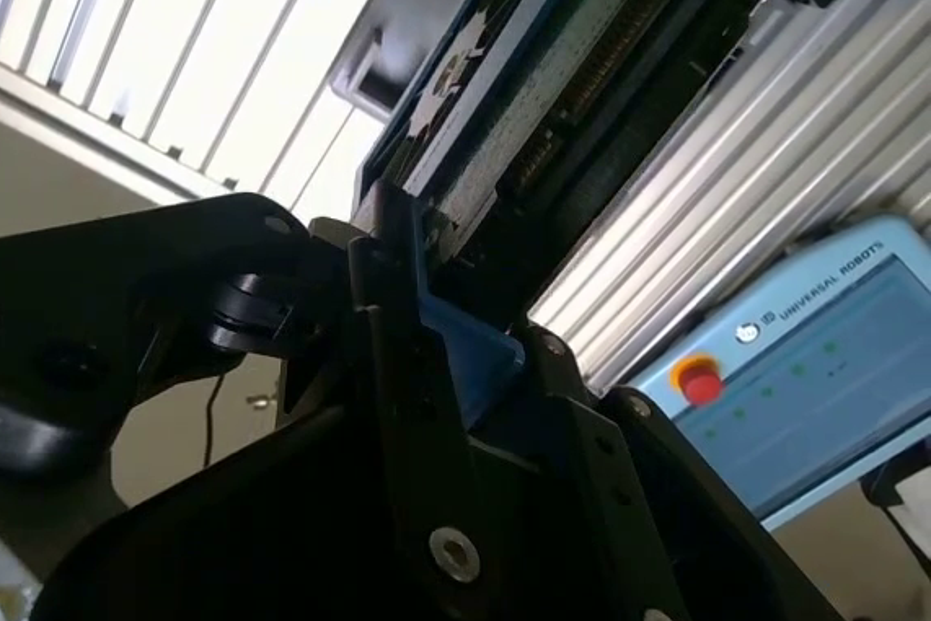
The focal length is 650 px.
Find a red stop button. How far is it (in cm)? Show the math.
Pixel: (700, 383)
Opposite edges: (692, 365), (710, 401)
Span in pixels = sqrt((710 - 692)**2 + (401 - 365)**2) = 40 px
Real span ~ 2.9 cm
Distance = focal length * real span / span in pixels = 650 * 2.9 / 40 = 47.1 cm
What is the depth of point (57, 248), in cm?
8.3
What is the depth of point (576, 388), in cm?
11.6
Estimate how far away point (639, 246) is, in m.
0.466
